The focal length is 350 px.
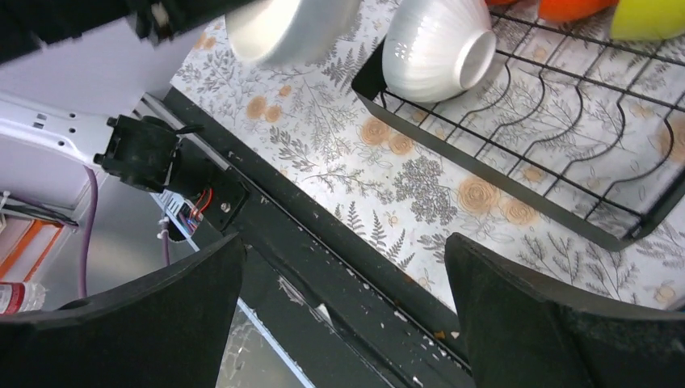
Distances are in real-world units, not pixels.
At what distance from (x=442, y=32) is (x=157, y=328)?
29.7 cm

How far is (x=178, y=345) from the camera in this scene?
91mm

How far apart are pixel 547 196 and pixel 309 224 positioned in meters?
0.26

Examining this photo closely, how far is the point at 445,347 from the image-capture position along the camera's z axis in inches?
12.85

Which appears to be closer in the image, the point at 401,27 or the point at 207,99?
the point at 401,27

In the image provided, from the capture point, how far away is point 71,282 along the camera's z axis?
0.64 meters

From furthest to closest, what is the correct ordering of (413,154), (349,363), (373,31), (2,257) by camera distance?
(2,257), (373,31), (413,154), (349,363)

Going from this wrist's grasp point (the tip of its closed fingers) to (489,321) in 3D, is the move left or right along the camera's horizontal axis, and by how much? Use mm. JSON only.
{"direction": "right", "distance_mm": 43}

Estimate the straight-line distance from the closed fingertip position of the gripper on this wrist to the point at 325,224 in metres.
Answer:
0.28

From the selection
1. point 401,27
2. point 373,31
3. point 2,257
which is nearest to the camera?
point 401,27

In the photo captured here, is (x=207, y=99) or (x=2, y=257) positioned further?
(x=2, y=257)

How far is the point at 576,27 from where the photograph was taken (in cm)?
34.9

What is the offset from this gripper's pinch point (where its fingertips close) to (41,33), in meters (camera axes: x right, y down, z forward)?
(-0.177, -0.114, 0.052)

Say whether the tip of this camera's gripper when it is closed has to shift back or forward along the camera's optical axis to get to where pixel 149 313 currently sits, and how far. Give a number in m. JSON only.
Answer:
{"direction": "back", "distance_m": 0.071}

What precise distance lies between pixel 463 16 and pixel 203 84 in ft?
1.60

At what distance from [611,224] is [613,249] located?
43 mm

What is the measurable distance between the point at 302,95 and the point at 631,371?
49.1 cm

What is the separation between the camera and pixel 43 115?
1.243 ft

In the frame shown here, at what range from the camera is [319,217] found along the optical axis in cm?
43.4

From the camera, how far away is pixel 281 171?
0.48 meters

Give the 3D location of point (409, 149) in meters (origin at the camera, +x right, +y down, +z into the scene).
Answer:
(0.072, -0.056, 0.400)

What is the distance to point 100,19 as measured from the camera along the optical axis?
21.5cm

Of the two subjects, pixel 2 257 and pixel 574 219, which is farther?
pixel 2 257

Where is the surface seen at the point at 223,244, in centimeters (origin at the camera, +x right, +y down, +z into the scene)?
(-4.5, 1.7, 12.7)

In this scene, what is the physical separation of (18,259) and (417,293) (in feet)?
2.57

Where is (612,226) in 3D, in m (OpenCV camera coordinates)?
(0.226, 0.024, 0.292)

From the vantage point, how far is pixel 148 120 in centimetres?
43.8
